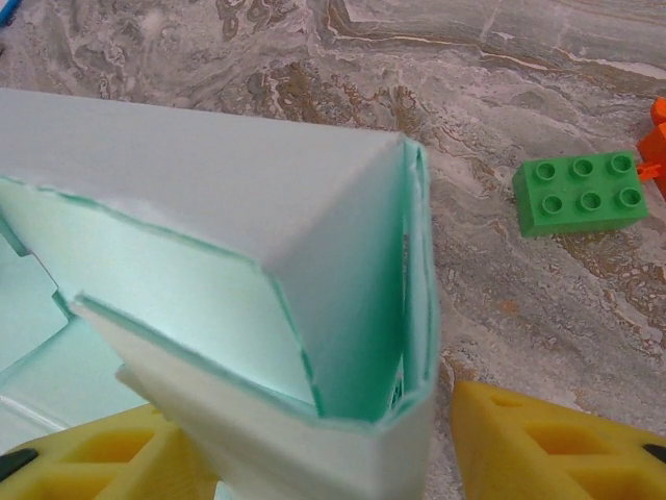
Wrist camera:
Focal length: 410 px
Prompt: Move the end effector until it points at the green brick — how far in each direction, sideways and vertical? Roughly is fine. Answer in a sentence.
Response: I'd say 10 centimeters to the right and 2 centimeters up.

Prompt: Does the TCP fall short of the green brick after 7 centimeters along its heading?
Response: Yes

